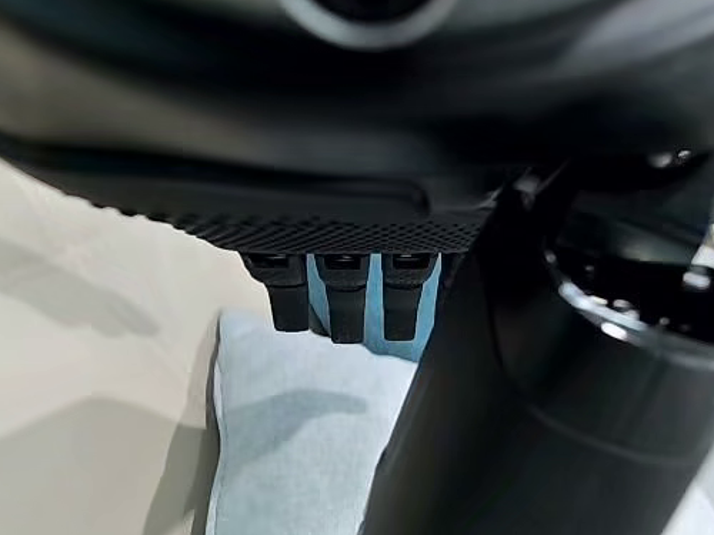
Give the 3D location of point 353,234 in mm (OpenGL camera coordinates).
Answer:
(-1, 7, -90)

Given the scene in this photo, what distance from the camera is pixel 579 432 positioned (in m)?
0.055

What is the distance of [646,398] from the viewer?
5.1 cm

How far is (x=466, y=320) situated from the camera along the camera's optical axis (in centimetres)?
6.8

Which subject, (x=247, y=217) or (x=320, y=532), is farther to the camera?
(x=320, y=532)

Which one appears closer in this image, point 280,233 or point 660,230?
point 660,230

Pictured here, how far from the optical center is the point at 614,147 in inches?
2.07

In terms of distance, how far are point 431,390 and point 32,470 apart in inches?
8.13

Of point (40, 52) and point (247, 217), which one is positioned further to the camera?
point (247, 217)

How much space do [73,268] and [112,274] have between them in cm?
1.9

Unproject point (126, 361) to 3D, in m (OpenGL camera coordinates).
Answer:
(-0.124, -0.051, -0.239)

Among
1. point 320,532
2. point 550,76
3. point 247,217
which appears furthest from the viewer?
point 320,532

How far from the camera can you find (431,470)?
72 millimetres

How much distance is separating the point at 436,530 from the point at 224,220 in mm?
66

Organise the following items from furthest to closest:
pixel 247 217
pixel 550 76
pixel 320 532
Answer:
1. pixel 320 532
2. pixel 247 217
3. pixel 550 76

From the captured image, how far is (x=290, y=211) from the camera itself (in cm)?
7.3

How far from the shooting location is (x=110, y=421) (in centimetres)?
22.4

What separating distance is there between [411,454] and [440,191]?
0.047 meters

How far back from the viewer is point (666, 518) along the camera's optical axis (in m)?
0.058

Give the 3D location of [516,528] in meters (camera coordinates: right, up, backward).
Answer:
(0.024, -0.040, -0.062)

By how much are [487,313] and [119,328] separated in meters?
0.233

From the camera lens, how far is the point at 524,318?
2.31 inches

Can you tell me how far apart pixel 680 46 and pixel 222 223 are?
0.235ft
